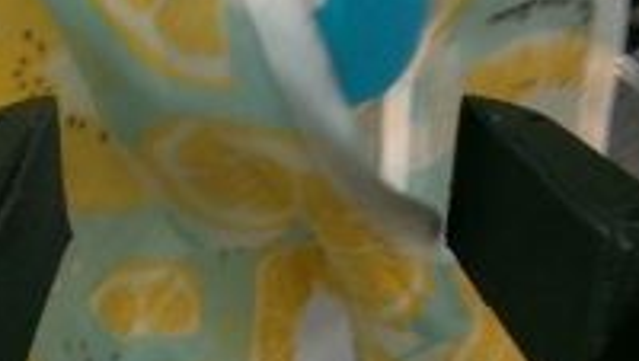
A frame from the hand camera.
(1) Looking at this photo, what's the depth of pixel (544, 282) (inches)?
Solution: 3in
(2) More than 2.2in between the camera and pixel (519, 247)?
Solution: Yes
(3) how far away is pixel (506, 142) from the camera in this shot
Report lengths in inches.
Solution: 4in
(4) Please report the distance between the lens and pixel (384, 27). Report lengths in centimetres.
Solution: 10cm
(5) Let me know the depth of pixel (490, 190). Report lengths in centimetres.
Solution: 10cm
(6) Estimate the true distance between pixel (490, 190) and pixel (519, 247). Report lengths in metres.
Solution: 0.01m
